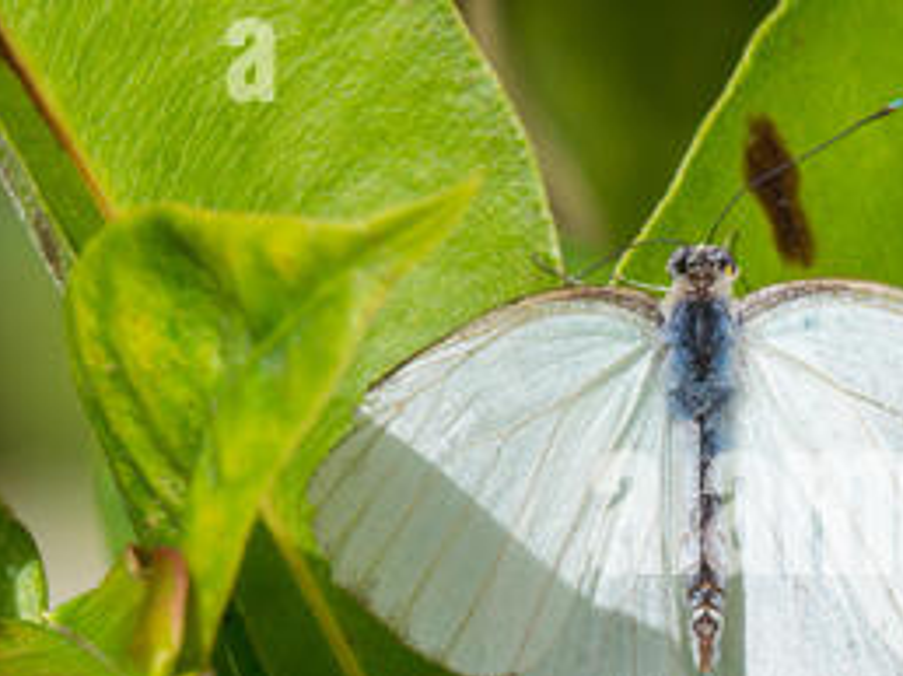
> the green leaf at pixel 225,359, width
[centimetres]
It measures about 2.2 centimetres.
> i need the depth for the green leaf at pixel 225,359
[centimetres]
18.8 centimetres from the camera.
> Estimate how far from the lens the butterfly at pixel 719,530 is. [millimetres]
Depth: 240 millimetres.
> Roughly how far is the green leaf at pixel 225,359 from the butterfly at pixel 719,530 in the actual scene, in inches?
That's roughly 2.4 inches.
